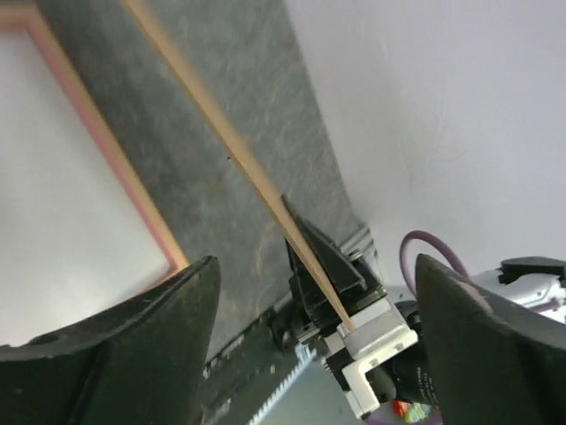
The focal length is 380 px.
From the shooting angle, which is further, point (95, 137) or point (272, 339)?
point (272, 339)

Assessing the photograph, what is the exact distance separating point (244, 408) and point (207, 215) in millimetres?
282

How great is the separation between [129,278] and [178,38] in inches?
13.88

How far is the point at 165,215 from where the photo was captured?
515 millimetres

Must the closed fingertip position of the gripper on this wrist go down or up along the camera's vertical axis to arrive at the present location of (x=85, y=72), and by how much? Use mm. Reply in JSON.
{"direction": "up", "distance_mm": 182}

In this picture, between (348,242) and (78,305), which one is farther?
(348,242)

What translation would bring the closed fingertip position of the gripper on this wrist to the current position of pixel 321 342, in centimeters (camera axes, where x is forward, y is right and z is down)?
(14.8, 1.7, 8.2)

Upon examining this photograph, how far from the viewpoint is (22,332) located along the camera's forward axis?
38.1cm

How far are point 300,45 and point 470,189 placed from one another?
0.48 meters

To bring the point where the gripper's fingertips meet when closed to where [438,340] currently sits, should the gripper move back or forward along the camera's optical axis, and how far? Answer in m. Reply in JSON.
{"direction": "back", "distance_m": 0.038}

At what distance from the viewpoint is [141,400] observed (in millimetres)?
84

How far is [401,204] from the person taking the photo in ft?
2.78

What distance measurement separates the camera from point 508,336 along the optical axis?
0.07m

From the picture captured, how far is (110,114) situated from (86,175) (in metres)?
0.09

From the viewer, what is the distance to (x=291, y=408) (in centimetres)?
62.6

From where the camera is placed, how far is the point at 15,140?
403 millimetres

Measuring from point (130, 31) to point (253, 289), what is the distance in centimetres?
39.9

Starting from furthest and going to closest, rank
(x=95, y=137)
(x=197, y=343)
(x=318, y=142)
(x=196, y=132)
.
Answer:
1. (x=318, y=142)
2. (x=196, y=132)
3. (x=95, y=137)
4. (x=197, y=343)

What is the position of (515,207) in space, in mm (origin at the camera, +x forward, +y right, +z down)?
(712, 459, -10)

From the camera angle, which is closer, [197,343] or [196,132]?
[197,343]

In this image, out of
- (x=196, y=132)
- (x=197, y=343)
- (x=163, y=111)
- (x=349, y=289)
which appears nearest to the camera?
(x=197, y=343)

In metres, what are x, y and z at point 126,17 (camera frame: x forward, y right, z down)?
(0.520, -0.203, -0.255)

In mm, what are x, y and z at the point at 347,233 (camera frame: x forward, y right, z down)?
(847, 144, 46)

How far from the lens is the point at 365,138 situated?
0.84 m

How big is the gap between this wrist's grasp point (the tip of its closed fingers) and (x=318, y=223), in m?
0.63

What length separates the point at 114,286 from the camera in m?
0.45

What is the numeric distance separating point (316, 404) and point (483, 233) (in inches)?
18.78
